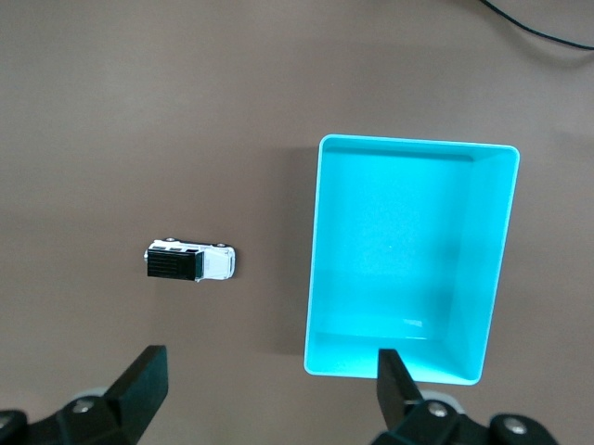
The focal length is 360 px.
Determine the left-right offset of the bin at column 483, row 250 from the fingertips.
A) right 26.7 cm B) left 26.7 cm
A) right 26.7 cm

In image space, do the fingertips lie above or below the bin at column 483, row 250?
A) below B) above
A) below

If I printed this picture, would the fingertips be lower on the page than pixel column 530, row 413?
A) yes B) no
B) no

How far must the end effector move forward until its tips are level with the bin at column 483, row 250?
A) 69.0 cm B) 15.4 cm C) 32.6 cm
C) 32.6 cm

